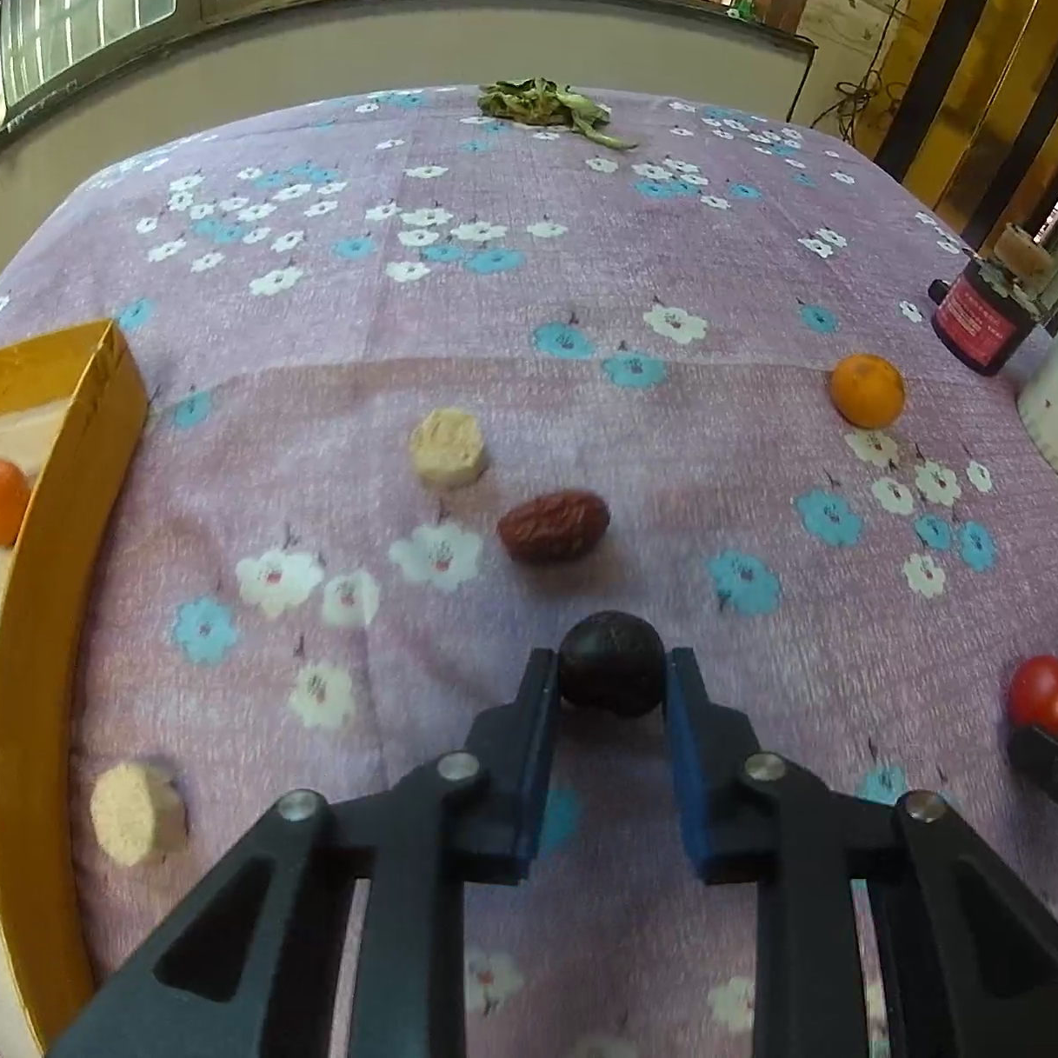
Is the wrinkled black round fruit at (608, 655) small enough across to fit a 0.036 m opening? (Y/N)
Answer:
Y
